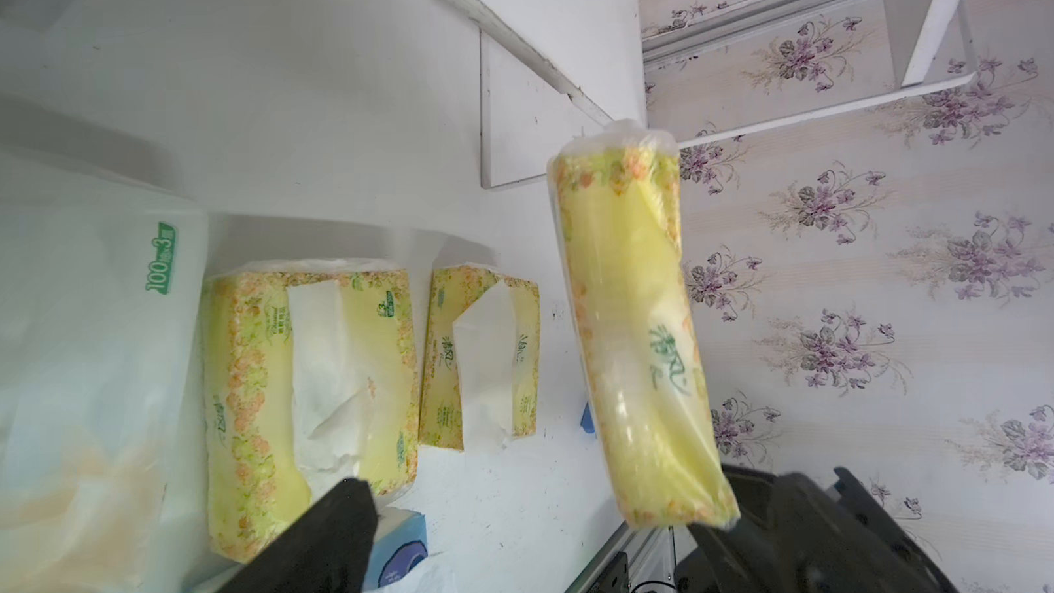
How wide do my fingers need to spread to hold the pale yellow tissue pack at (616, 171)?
It measures about 3.5 cm.
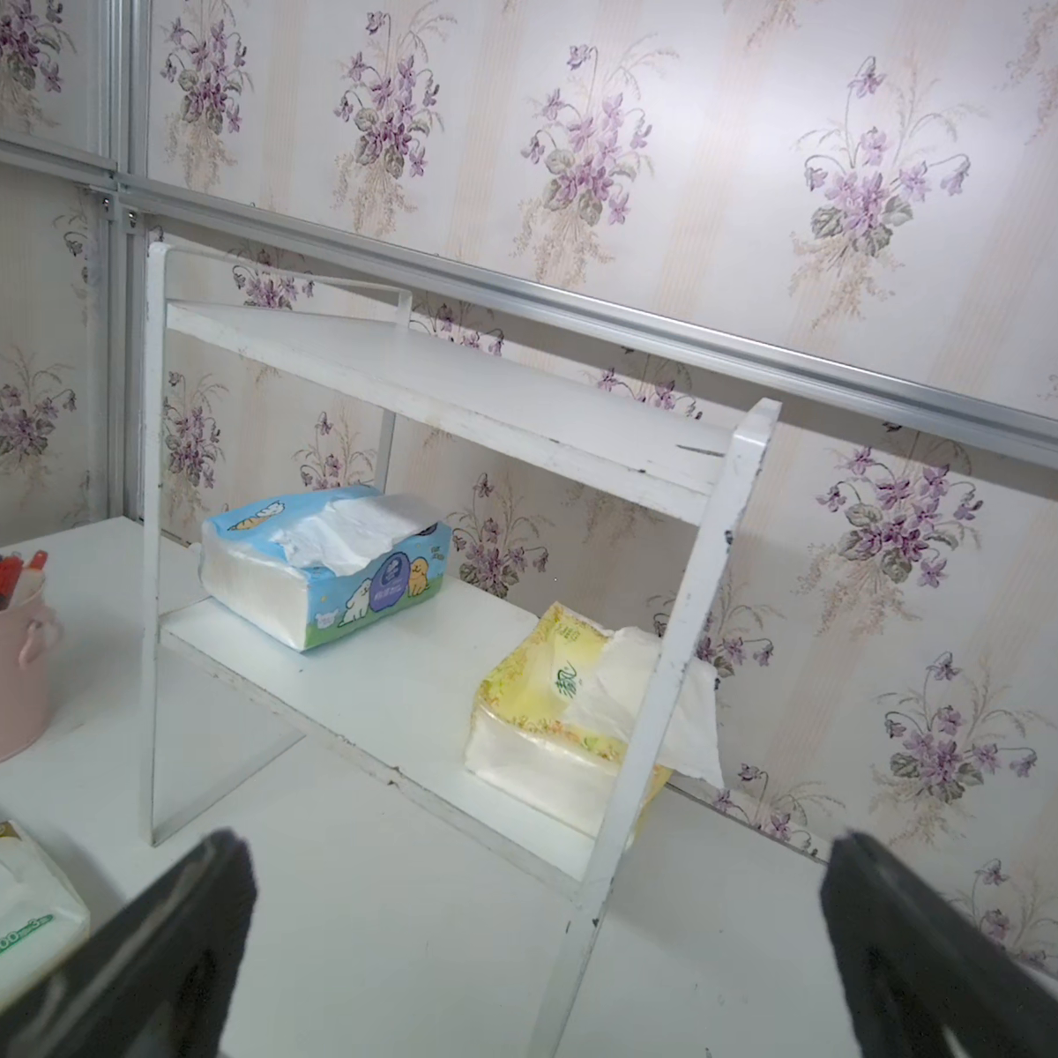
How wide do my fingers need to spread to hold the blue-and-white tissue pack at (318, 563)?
It measures about 9.6 cm.
